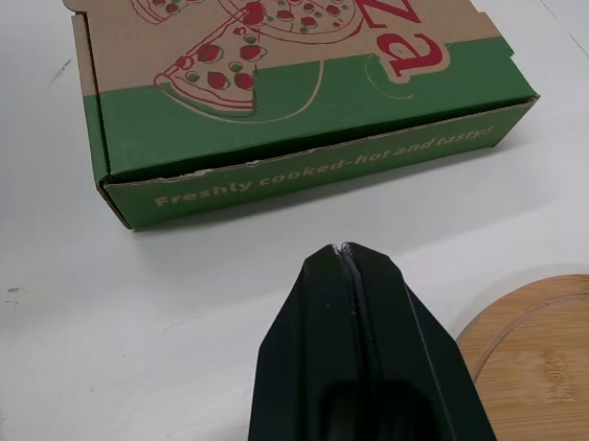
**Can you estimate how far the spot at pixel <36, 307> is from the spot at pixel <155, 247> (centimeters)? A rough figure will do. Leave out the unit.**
6

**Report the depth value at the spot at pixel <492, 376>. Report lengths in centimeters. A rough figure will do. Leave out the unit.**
18

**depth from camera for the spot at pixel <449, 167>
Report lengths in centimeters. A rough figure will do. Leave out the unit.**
24

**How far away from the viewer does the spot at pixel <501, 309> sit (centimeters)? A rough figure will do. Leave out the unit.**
20

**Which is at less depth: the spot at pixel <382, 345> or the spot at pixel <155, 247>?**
spot at pixel <382, 345>

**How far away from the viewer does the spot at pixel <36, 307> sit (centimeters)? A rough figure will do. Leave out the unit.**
19

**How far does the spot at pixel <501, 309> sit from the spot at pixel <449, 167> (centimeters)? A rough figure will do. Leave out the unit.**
9

